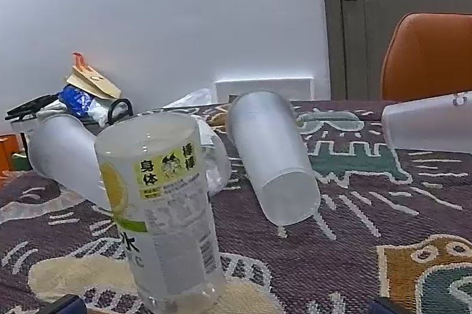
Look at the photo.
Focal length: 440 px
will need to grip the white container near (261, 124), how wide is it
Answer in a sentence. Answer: Edge to edge, the white container near (261, 124) spans 0.061 m.
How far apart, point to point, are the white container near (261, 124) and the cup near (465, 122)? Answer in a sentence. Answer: The white container near (261, 124) and the cup near (465, 122) sit about 0.233 m from each other.
